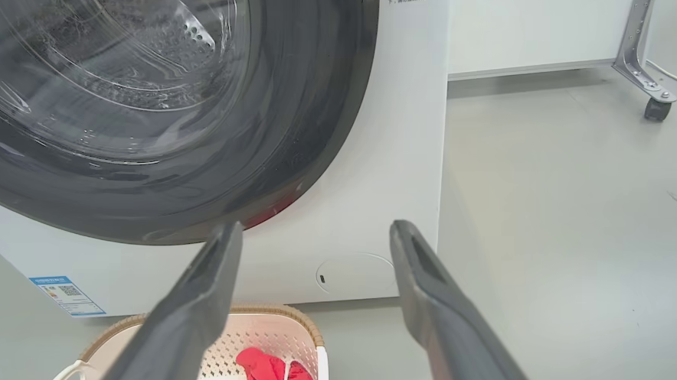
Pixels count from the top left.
Along the viewing direction, how far away is the surface at (356, 300)? Roughly is fine. Around 60cm
distance camera the surface at (488, 202)
Roughly is fine. Around 74cm
Of the surface at (418, 147) and the surface at (348, 290), which one is farther from the camera? The surface at (348, 290)
distance from camera to the surface at (558, 282)? Roughly is fine. Around 58cm
The surface at (260, 177) nearer to the lens than the surface at (318, 299)? Reply YES or NO. YES
The surface at (356, 300) to the surface at (418, 147), how far? Roughly is fine. Around 31cm
